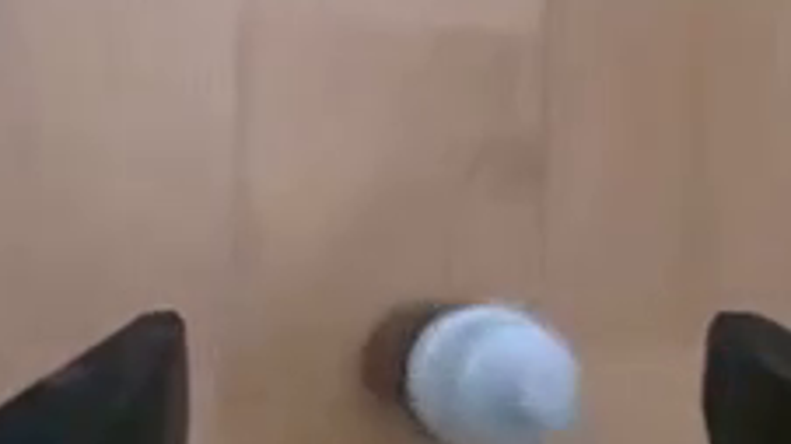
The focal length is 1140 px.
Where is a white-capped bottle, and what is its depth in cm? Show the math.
Location: (488, 375)
Edge pixels: (404, 379), (579, 379)
Span in pixels = 579 - 404 = 175 px
Actual span: about 2.4 cm
Distance from the camera = focal length * actual span / span in pixels = 1140 * 2.4 / 175 = 15.6 cm
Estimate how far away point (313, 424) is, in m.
0.17
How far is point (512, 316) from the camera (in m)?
0.16
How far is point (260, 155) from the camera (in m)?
0.17
